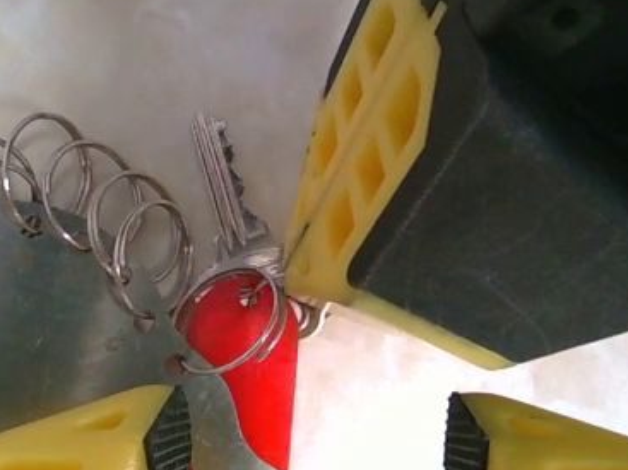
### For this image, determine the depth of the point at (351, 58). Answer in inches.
4.3

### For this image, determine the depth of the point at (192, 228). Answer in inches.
5.6

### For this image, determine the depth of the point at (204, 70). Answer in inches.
6.0

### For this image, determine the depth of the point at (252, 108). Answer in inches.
6.2

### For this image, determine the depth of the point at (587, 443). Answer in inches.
3.0

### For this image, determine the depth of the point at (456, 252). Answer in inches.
3.4

